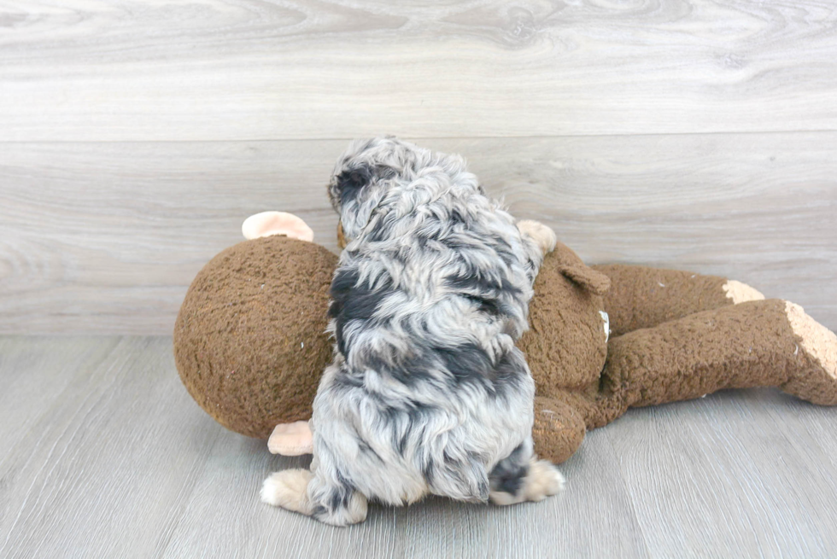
Question: Report the depth value at the blue merle puppy at [422, 345]. Use cm. Tell me briefly.
Answer: Roughly 70.6 cm from the viewpoint.

Question: Report the depth value at the surface at [465, 137]. Use cm. Tell me briefly.
Answer: Roughly 92.6 cm from the viewpoint.

Question: Report the depth value at the surface at [836, 189]. Use cm. Tell me briefly.
Answer: Roughly 93.6 cm from the viewpoint.

Question: Report the depth value at the surface at [641, 422]. Use cm. Tell me briefly.
Answer: Roughly 86.0 cm from the viewpoint.

Question: Report the depth value at the surface at [494, 339]. Use cm. Tell me briefly.
Answer: Roughly 72.6 cm from the viewpoint.

